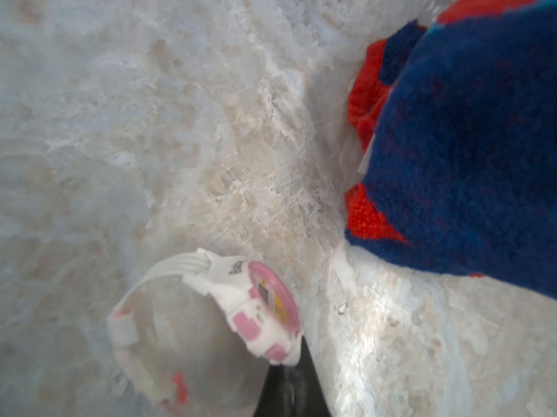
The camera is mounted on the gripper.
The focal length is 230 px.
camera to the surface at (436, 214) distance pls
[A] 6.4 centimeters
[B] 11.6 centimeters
A
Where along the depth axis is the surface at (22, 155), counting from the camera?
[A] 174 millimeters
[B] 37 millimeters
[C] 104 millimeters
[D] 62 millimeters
C
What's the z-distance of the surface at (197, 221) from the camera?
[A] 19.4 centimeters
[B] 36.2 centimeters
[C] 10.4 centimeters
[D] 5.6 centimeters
C
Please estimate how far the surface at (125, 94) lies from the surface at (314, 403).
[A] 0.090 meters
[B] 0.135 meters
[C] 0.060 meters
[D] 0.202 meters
B
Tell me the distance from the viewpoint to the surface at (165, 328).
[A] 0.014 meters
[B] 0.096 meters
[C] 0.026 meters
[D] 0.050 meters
B
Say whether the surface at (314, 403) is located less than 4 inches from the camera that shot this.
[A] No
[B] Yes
B
